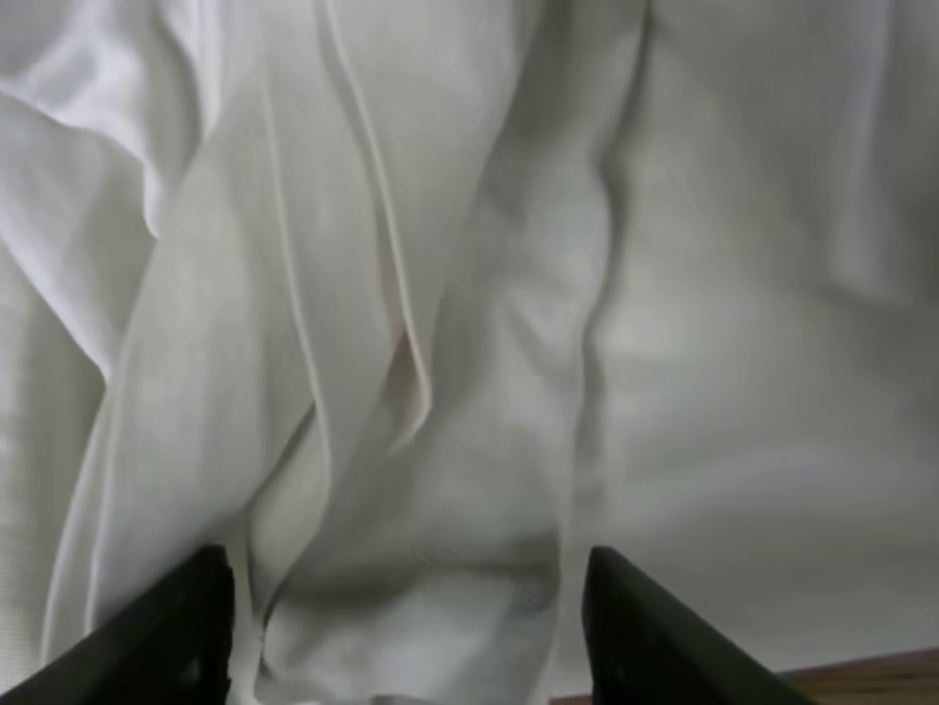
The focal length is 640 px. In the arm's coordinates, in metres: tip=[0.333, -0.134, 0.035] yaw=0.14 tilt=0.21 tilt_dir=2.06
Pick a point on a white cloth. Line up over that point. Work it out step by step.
White cloth: pixel (683, 204)
Going straight down, the gripper lands at: (422, 477)
Offset right in the picture ≈ 0.048 m
Offset up in the picture ≈ 0.054 m
Picture right, in the arm's axes = (cos(yaw), sin(yaw)) = (cos(0.14), sin(0.14)) = (0.990, 0.140)
Picture up, in the arm's axes = (-sin(yaw), cos(yaw)) = (-0.140, 0.990)
Move = offset right · picture right + offset up · picture up = 0.048 · (0.990, 0.140) + 0.054 · (-0.140, 0.990) = (0.040, 0.060) m
New position = tip + move = (0.333, -0.134) + (0.040, 0.060) = (0.373, -0.074) m
Distance to move = √(0.040² + 0.060²) = 0.072 m
Already lined up (within 0.02 m)? 0.072 ≥ 0.02, so no
